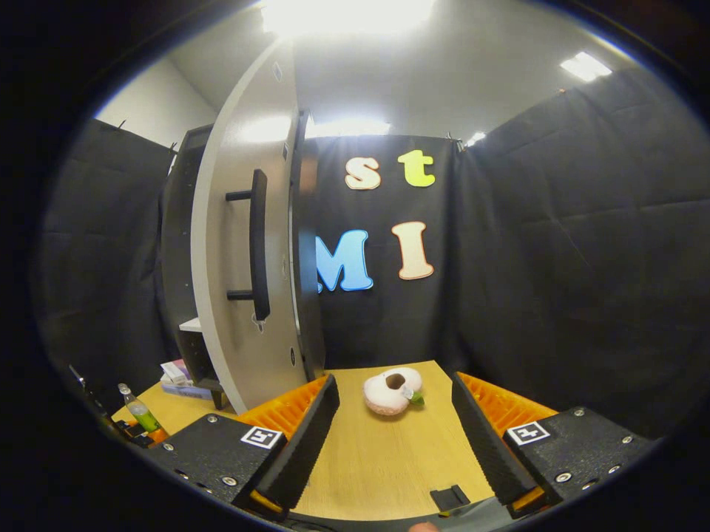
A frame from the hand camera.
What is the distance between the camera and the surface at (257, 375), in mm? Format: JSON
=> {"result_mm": 202}
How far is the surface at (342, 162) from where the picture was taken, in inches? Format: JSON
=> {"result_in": 41.5}
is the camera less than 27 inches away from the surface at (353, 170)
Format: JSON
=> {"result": false}
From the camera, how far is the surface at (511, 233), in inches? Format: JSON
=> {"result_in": 27.0}
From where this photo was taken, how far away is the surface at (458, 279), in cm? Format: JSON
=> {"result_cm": 94.3}
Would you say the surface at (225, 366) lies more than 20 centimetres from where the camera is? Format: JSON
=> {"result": false}
